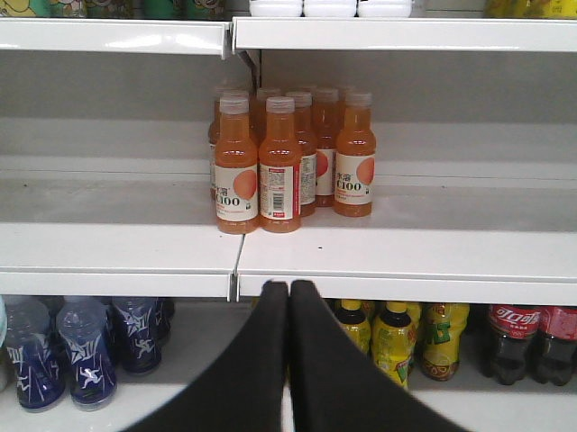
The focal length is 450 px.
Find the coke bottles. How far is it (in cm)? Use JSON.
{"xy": [514, 342], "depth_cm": 74.9}
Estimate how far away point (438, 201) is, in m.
0.800
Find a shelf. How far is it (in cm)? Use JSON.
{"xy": [406, 261], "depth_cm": 59.6}
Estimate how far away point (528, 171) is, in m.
0.860
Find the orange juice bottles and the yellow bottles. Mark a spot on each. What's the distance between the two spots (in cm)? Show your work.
Orange juice bottles: at (280, 162), depth ~ 63.1 cm
Yellow bottles: at (394, 337), depth ~ 67.1 cm
Gap in the image plane ~ 31.1 cm
Depth gap = 67.1 - 63.1 = 4.0 cm
Distance = sqrt(gap in the image plane**2 + depth gap**2) = sqrt(31.1**2 + 4.0**2) = 31.4 cm
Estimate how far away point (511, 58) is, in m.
0.790
